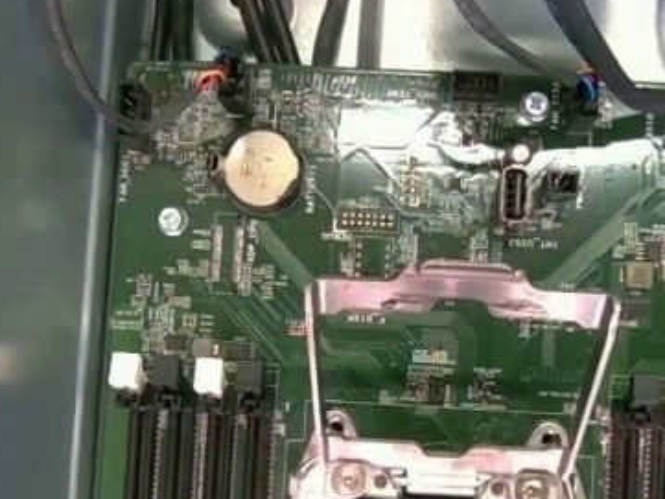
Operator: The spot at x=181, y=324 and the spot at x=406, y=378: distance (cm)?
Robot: 6.1 cm.
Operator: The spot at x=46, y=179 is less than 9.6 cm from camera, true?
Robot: No.
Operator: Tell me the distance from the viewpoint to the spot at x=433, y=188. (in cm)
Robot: 19.5 cm.
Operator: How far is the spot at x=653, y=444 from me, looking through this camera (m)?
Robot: 0.175 m.
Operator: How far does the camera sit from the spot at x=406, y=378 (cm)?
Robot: 18.8 cm.
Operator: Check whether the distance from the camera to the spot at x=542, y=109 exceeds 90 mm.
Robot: Yes.
